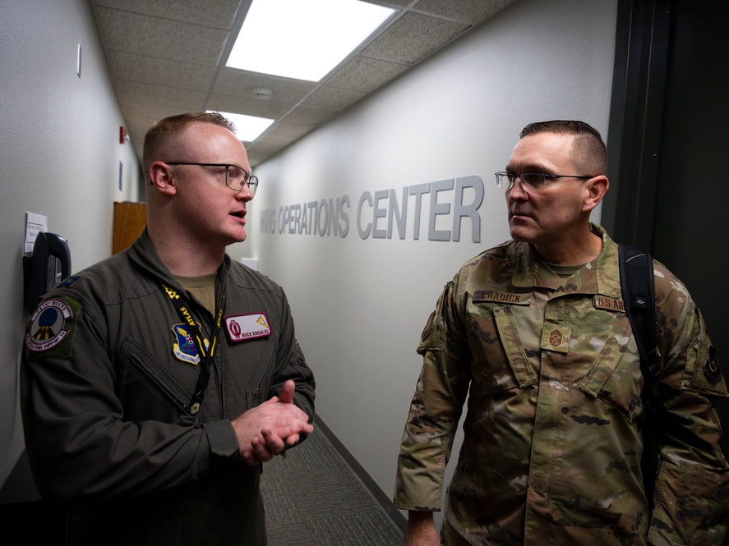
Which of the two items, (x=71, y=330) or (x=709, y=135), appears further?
(x=709, y=135)

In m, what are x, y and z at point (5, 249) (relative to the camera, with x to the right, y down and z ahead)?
(-0.87, -0.06, 1.23)

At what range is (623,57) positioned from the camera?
5.15 ft

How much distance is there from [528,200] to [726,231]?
2.04 feet

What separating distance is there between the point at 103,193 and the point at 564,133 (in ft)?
9.35

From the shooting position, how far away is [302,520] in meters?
2.70

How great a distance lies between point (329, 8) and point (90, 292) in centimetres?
175

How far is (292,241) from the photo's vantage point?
5.10m

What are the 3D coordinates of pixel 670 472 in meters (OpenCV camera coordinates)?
(0.71, 0.46, 1.17)

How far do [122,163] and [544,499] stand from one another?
177 inches

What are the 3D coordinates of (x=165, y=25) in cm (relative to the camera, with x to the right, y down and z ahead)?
(-95, -118, 243)

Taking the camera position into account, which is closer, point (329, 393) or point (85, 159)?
point (85, 159)

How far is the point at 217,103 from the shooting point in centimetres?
390

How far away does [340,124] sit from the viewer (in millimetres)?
3912

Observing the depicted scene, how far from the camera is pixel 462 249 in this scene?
2.29m

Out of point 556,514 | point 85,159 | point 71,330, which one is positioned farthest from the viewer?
point 85,159

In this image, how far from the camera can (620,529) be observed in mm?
1150

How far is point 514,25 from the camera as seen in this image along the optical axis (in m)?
2.07

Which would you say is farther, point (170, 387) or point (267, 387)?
point (267, 387)

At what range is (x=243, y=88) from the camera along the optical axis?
342 centimetres

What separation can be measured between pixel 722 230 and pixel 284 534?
90.7 inches

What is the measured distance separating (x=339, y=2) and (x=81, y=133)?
1.26 metres

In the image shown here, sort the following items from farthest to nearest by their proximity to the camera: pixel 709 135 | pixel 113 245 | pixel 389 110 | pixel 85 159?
pixel 113 245, pixel 389 110, pixel 85 159, pixel 709 135
